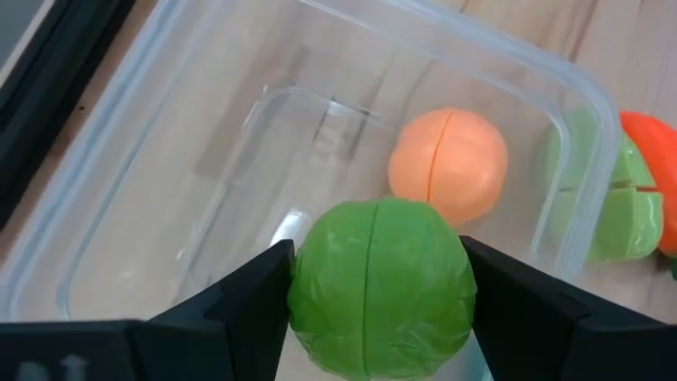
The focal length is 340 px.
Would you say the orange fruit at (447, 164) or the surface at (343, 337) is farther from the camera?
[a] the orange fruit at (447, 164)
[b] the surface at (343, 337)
a

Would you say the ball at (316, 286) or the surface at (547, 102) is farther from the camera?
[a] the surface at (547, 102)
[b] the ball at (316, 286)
a

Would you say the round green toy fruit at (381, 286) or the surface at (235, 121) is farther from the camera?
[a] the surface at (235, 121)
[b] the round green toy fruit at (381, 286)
a

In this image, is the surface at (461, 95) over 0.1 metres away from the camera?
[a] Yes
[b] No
a

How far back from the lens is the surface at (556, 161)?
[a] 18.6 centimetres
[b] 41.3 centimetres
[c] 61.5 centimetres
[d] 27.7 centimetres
a

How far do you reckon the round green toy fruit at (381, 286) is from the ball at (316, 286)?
1.5 centimetres

